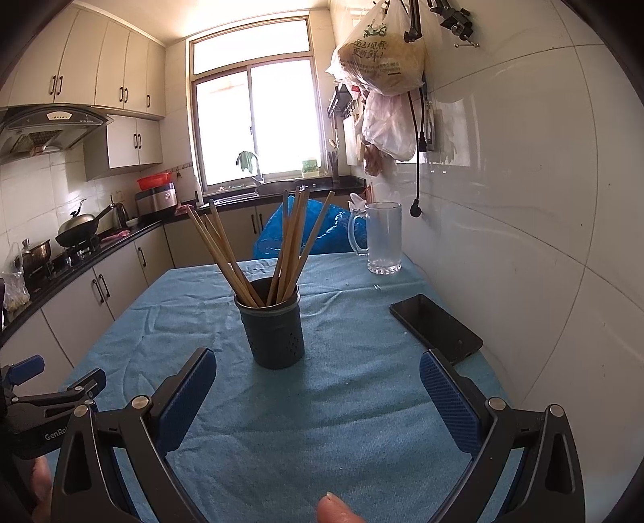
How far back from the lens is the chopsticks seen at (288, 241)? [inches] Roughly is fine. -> 12 in.
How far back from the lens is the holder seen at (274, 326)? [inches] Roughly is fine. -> 11 in.
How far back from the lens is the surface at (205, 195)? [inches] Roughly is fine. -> 77 in.
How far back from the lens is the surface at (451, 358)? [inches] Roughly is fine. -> 11 in.
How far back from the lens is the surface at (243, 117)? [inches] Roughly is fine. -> 69 in.
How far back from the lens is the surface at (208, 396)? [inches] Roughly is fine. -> 11 in.
